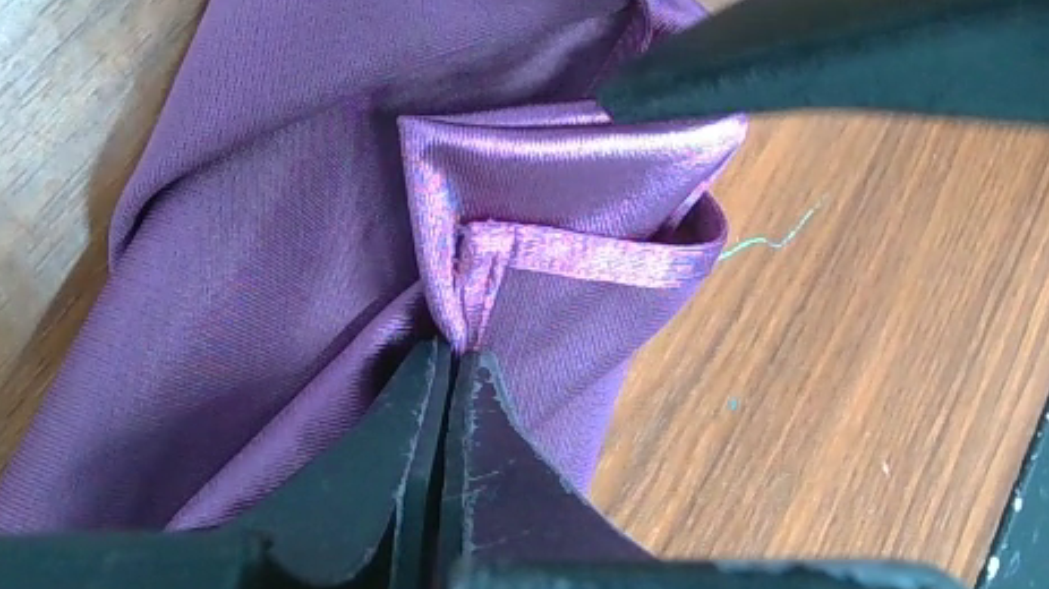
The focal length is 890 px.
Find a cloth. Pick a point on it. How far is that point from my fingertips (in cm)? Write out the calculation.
Where the fingertips would meet: at (452, 368), depth ~ 14.8 cm
Cloth: at (384, 159), depth ~ 14.1 cm
Ahead = object depth - fingertip depth = 14.1 - 14.8 = -0.7 cm
Right of the fingertips ~ -1.1 cm
Down from the fingertips ~ -3.4 cm
Distance = sqrt(ahead**2 + right**2 + down**2) = sqrt((-0.7)**2 + (-1.1)**2 + (-3.4)**2) = 3.6 cm
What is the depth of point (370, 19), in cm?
13.7
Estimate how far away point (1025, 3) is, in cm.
8.4
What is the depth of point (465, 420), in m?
0.108
